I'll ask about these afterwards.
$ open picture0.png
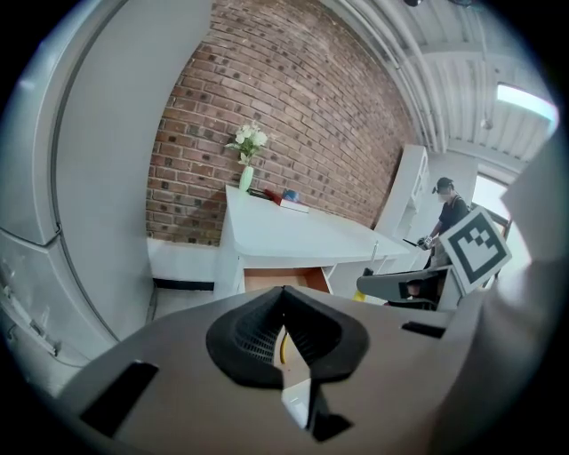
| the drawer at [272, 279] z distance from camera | 17.8 in. |
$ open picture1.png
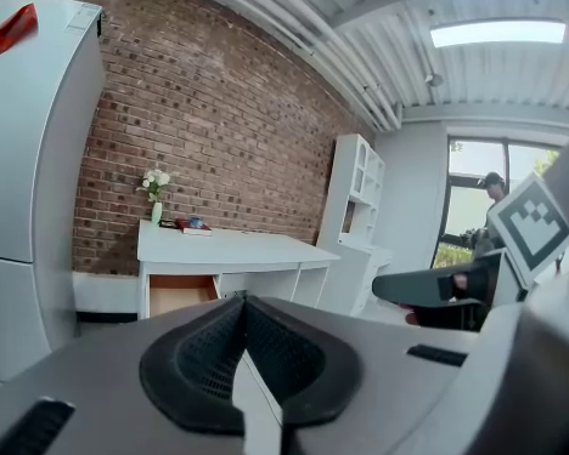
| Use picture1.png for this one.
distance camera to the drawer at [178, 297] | 27.2 in. |
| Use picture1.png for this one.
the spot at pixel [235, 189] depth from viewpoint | 51.6 in. |
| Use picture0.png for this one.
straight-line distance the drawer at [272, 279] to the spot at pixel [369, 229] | 40.9 in. |
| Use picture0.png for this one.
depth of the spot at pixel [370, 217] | 60.3 in. |
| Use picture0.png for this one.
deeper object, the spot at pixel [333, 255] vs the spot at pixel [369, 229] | The spot at pixel [369, 229]. |
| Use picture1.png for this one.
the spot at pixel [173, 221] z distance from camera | 40.1 in. |
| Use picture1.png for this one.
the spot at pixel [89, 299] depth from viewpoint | 27.4 in. |
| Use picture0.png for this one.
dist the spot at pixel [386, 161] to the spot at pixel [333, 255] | 64.7 in. |
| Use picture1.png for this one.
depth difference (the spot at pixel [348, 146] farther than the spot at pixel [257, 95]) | 27.5 in. |
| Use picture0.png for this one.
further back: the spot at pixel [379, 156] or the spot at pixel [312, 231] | The spot at pixel [379, 156]. |
